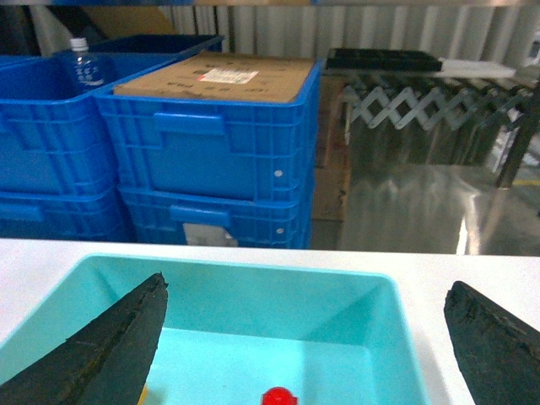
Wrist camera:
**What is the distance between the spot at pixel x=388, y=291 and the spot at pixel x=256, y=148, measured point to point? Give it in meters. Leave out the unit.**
0.279

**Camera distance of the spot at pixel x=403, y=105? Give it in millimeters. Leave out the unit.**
1320

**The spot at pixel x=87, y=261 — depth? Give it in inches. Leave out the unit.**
13.4

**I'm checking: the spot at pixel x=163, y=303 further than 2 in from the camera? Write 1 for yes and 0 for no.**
1

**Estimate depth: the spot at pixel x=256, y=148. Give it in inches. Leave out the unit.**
19.4

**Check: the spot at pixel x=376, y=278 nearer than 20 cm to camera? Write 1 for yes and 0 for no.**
0

